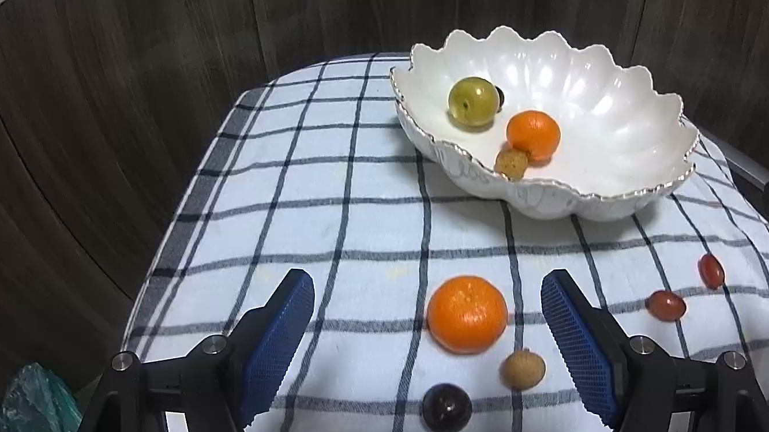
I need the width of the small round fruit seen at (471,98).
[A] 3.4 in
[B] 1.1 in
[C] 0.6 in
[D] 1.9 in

[D]

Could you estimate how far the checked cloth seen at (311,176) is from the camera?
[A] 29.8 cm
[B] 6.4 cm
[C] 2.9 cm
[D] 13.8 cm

[A]

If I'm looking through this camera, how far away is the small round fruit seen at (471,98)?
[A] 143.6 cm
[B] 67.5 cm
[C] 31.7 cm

[C]

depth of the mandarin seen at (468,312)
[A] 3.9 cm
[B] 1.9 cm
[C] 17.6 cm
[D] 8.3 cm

[C]

